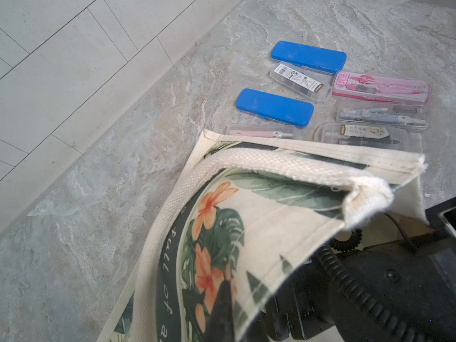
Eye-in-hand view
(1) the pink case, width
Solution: 4.8 cm.
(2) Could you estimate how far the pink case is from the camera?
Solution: 41.6 cm.
